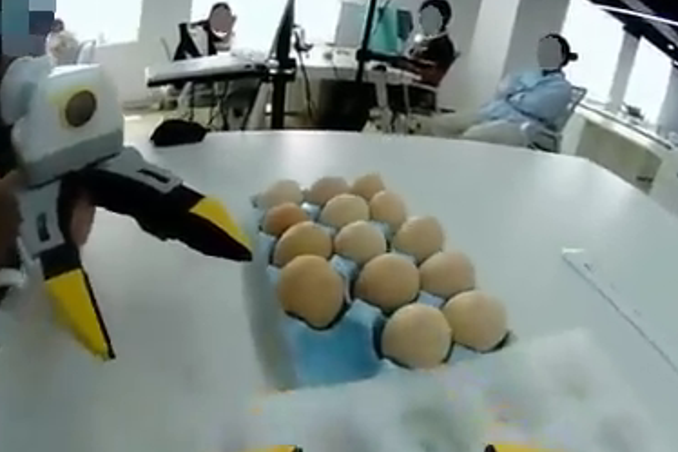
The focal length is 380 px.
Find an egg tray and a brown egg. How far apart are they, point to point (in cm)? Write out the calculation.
Egg tray: at (300, 354), depth ≈ 20.8 cm
Brown egg: at (388, 282), depth ≈ 24.9 cm
Offset in the image plane ≈ 6.4 cm
Depth offset = 24.9 - 20.8 = 4.1 cm
Straight-line distance = √(offset in the image plane² + depth offset²) = √(6.4² + 4.1²) = 7.6 cm
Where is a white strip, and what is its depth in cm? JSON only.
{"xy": [610, 9], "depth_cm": 445.2}
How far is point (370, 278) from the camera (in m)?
0.25
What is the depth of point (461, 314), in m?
0.23
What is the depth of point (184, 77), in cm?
59.1
